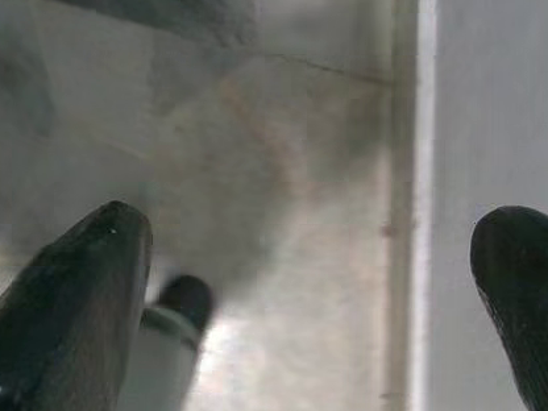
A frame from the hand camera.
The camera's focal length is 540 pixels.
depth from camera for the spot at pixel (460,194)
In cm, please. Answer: Its depth is about 51.1 cm.
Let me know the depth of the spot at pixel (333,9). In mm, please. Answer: It's roughly 671 mm from the lens.
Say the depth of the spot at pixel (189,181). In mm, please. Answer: Looks like 652 mm.
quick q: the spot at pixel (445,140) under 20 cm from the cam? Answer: Nope
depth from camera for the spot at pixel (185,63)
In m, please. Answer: The depth is 0.651 m.
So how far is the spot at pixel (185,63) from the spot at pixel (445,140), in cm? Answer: Roughly 32.2 cm in a straight line.
